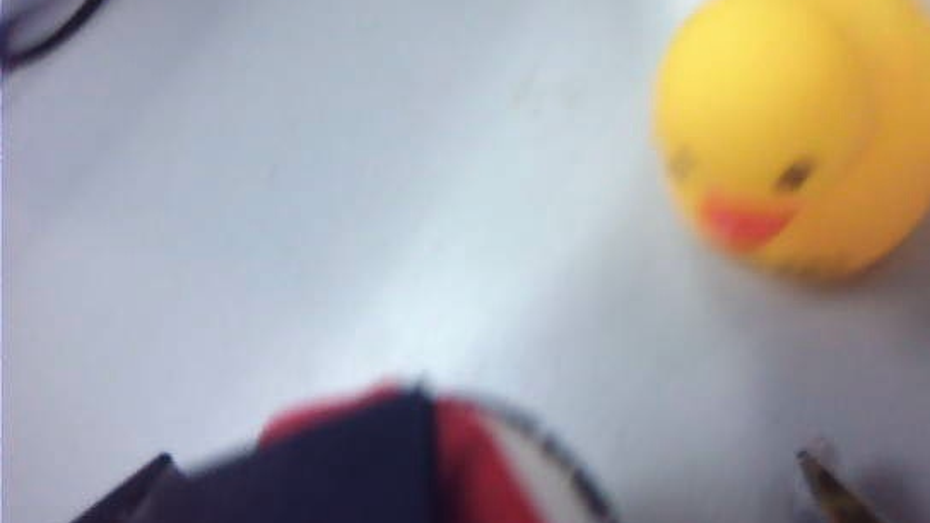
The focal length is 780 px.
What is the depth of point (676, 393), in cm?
12.2
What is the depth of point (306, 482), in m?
0.08
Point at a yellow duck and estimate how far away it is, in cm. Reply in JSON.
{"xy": [811, 106], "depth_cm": 9.1}
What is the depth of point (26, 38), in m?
0.28
